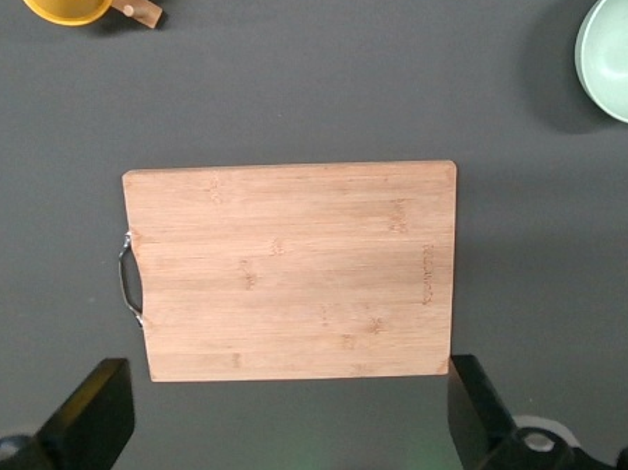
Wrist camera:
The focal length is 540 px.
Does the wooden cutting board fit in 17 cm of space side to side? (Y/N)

N

